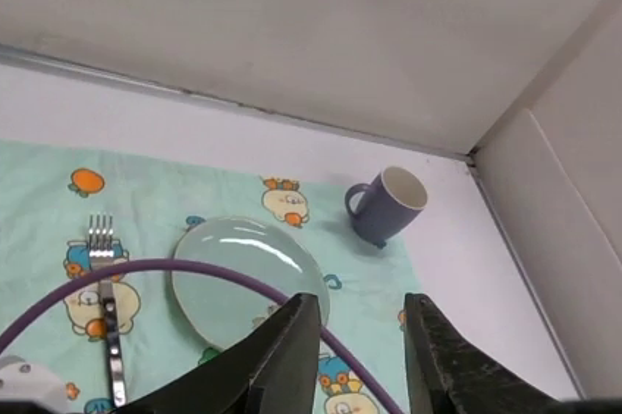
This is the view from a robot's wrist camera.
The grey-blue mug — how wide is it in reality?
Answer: 3.1 inches
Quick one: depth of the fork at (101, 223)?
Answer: 24.7 inches
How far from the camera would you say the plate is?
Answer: 25.6 inches
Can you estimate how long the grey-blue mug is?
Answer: 4.7 inches
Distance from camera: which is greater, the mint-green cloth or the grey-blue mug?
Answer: the grey-blue mug
